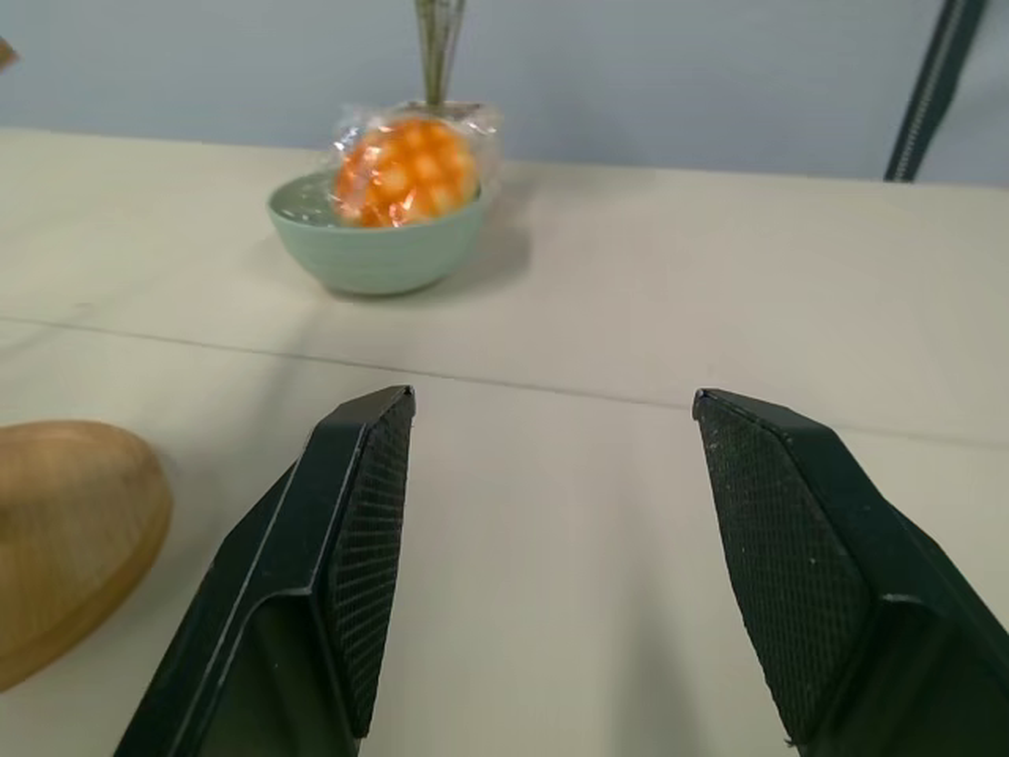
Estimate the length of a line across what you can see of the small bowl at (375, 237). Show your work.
Physical span ≈ 12.1 cm
Endpoints: (275, 224), (471, 251)
Span in the image = √((471 − 275)² + (251 − 224)²) = 198 px
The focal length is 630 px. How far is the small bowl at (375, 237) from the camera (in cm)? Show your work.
Distance from the camera = focal length × physical span ÷ span in the image = 630 × 12.1 ÷ 198 = 38.5 cm
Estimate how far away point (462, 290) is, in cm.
41.5
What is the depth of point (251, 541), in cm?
6.3
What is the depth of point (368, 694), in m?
0.071
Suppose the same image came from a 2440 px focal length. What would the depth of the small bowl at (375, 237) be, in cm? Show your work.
Distance from the camera = focal length × physical span ÷ span in the image = 2440 × 12.1 ÷ 198 = 149.1 cm
